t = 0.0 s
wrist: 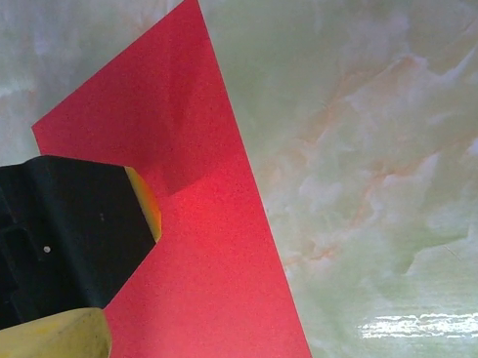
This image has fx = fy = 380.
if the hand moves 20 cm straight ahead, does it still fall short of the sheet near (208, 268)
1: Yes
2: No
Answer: 2
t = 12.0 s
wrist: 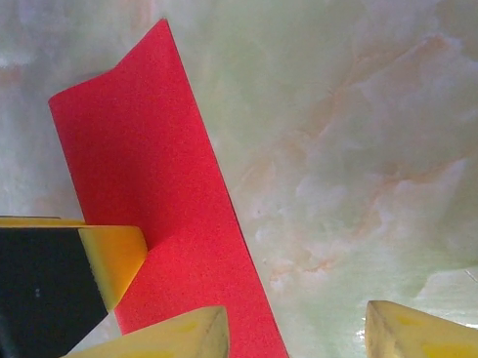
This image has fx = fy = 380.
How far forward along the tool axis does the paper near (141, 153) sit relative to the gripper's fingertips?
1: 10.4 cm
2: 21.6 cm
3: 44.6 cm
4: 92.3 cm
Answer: 1
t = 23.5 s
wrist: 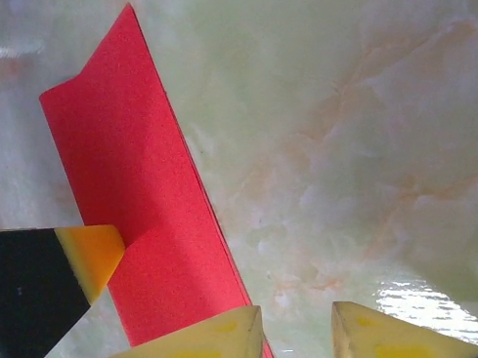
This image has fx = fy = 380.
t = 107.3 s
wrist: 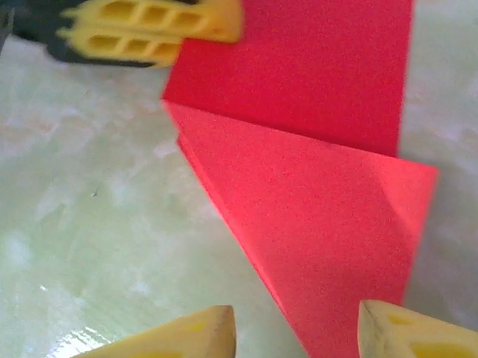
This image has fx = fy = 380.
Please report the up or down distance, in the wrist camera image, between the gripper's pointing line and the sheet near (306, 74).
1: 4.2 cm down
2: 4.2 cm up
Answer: 2
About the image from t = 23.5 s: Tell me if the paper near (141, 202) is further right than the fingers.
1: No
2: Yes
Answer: 1
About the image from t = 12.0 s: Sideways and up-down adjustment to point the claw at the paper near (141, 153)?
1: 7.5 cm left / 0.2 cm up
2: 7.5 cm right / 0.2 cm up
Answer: 1
